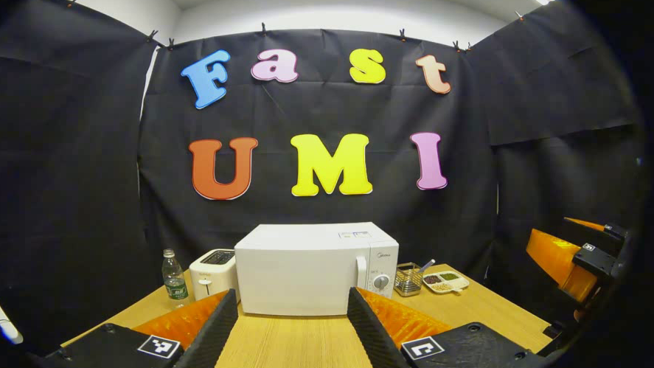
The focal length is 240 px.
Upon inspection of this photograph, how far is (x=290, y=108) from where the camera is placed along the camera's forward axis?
0.981 meters

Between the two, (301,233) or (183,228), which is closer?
(301,233)

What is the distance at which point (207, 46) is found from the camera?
92.3 centimetres

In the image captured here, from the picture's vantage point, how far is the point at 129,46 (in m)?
0.621

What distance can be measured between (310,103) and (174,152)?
2.134 ft

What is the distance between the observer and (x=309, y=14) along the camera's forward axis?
3.453ft

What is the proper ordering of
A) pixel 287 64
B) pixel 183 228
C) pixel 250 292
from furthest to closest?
1. pixel 287 64
2. pixel 183 228
3. pixel 250 292

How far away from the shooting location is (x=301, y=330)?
1.539 ft

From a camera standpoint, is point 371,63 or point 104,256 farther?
point 371,63

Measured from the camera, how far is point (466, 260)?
3.333ft

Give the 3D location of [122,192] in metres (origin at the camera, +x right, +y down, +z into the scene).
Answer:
(-0.823, 0.037, 0.687)

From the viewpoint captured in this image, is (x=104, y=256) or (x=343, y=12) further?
(x=343, y=12)

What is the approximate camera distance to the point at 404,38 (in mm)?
1051

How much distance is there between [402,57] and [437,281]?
1185 millimetres

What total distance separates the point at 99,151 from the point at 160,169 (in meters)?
0.300

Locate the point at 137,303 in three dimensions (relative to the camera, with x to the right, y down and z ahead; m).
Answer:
(-0.534, 0.399, 0.429)

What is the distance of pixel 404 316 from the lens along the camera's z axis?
0.333 ft

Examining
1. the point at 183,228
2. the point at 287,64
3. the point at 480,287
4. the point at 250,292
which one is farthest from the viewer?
the point at 287,64

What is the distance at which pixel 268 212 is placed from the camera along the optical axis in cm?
94.1

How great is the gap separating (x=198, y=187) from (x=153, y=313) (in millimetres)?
615

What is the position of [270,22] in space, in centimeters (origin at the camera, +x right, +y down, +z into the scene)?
(-28.6, -105.8, 102.4)

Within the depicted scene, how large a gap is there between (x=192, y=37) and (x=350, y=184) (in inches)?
51.66

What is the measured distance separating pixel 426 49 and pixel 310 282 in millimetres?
1383
